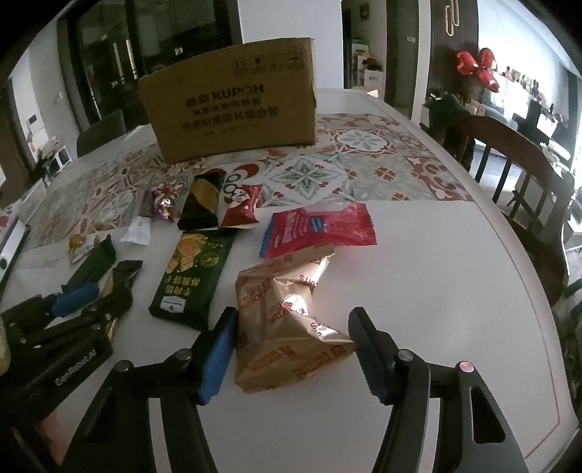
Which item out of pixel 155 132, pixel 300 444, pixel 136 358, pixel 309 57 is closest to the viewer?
pixel 300 444

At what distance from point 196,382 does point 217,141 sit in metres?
0.290

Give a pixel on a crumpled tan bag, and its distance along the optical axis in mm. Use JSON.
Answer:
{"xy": [287, 320], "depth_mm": 93}

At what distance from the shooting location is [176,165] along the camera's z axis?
286mm

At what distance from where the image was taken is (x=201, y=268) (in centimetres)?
14.8

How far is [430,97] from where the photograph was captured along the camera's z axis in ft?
5.202

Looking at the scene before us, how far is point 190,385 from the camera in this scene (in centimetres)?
5.9

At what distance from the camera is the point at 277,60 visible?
0.598 ft

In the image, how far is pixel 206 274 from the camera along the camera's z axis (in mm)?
145

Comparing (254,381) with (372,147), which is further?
(372,147)

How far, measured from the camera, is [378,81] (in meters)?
2.456

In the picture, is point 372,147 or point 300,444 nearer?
point 300,444

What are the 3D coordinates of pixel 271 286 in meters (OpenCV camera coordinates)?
(-0.011, 0.017, 0.104)

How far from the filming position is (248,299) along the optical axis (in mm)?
109

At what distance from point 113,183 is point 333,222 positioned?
0.400m

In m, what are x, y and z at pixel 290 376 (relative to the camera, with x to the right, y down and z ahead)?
(-0.002, 0.059, 0.094)

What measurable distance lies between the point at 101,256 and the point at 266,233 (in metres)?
0.180

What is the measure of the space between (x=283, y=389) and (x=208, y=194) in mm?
181
